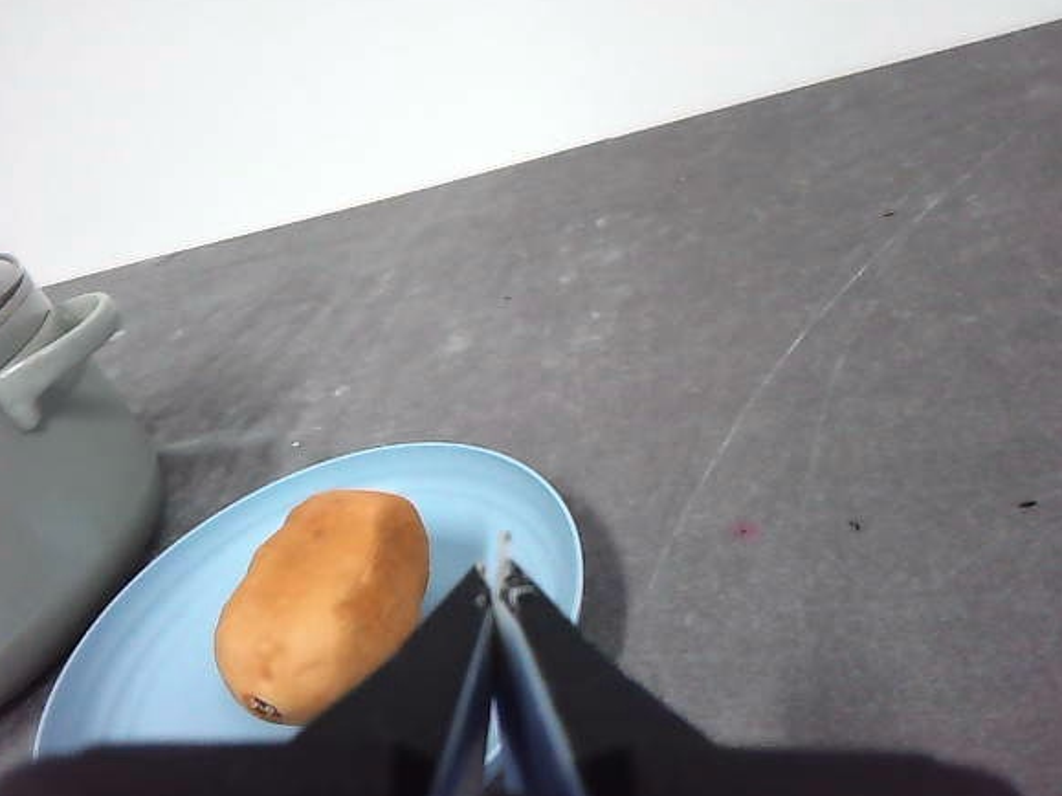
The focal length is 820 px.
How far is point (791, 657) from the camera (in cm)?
25.3
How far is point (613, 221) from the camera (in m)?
0.58
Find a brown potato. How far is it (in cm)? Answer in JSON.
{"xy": [325, 606], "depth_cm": 25.8}
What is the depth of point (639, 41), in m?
0.69
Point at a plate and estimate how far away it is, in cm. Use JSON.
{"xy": [138, 683], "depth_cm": 31.6}
